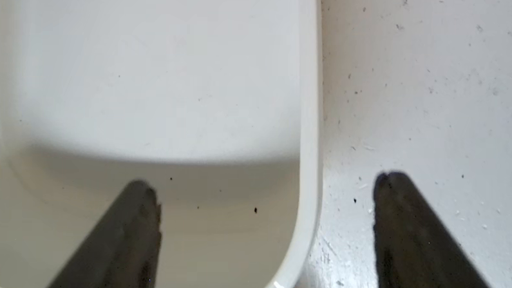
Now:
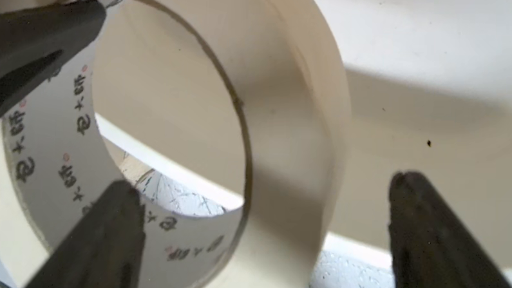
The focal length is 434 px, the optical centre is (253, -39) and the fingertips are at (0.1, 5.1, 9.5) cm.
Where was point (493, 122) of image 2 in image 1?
[293, 172]
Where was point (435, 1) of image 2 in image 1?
[235, 86]
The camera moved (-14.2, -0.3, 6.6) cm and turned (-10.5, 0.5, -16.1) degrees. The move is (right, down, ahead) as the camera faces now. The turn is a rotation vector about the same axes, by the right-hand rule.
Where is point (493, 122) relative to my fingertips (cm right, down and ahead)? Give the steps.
Match in image 1: (293, 172)
Lens distortion: small
Corrected for the turn = (293, 172) rotated by (10.5, -0.5, 16.1) degrees = (241, 84)
Disparity in x = 241 − 493 = -252 px
Pixels from centre = 241 − 253 = -12 px
Depth = (focal length × move right − pixels from centre × move ahead) / disparity = (434 × (-14.2) − (-12) × 6.6) / (-252) = (-6162.8 − (-79.2)) / (-252) = -6083.6 / (-252) = 24.1 cm
Right of the camera ≈ 13.3 cm
Down from the camera ≈ 8.4 cm
From the fingertips = (right, down, depth) − fingertips = (13.3, 8.4, 24.1) − (0.1, 5.1, 9.5) = (13.2, 3.3, 14.6) cm
If I closed now, would that point be between the fingertips? no
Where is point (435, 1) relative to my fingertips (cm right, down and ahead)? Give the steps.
Match in image 1: (235, 86)
Lens distortion: small
Corrected for the turn = (235, 86) rotated by (10.5, -0.5, 16.1) degrees = (210, -6)
Disparity in x = 210 − 435 = -225 px
Pixels from centre = 210 − 253 = -43 px
Depth = (focal length × move right − pixels from centre × move ahead) / disparity = (434 × (-14.2) − (-43) × 6.6) / (-225) = (-6162.8 − (-283.8)) / (-225) = -5879 / (-225) = 26.1 cm
Right of the camera = (x − centre x) × depth / focal length = (435 − 253) × 26.1 / 434 = 10.9 cm
Down from the camera = (y − centre y) × depth / focal length = (1 − (-39)) × 26.1 / 434 = 2.4 cm
From the fingertips = (right, down, depth) − fingertips = (10.9, 2.4, 26.1) − (0.1, 5.1, 9.5) = (10.8, -2.7, 16.6) cm
If I closed now, would that point be between the fingertips? no
